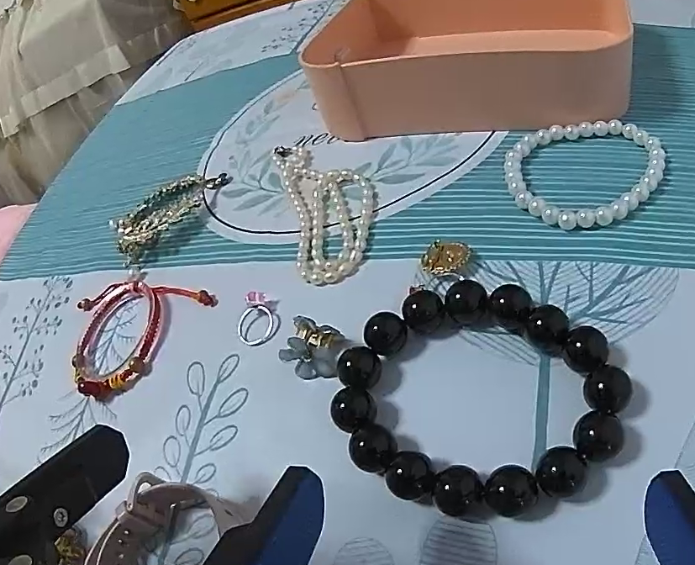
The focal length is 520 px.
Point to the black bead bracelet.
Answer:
[486,398]

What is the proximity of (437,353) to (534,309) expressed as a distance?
38 millimetres

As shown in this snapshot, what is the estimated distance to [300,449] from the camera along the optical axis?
176 mm

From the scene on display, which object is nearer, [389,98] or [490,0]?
[389,98]

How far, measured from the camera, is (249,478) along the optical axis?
17.7cm

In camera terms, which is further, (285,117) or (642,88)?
(285,117)

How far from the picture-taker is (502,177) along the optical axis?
22.6cm

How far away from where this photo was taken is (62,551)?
0.600 feet

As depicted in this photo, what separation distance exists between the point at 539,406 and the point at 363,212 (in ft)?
0.403

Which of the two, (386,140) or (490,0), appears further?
(490,0)

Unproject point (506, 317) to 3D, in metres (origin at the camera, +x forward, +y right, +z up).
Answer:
(0.169, 0.054, -0.012)

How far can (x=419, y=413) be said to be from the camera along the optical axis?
16.8 cm

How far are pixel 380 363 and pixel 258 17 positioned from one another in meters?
0.506

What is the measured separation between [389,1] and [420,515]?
0.333 metres

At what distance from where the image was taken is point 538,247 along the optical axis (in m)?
0.194

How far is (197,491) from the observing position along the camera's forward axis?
0.571 ft

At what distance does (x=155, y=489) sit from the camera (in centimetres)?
17.0

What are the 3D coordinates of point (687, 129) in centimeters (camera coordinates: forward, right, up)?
(21.0, 16.3, 8.4)
